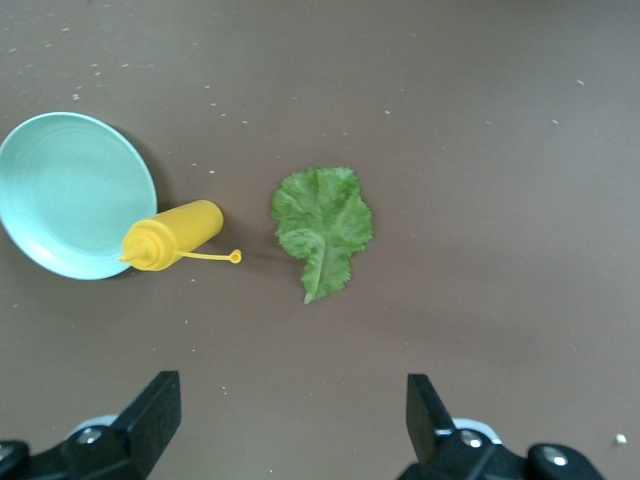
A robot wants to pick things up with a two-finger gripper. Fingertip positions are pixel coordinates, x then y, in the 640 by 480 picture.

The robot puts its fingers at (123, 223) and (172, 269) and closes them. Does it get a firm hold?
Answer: Yes

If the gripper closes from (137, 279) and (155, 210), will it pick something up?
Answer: Yes

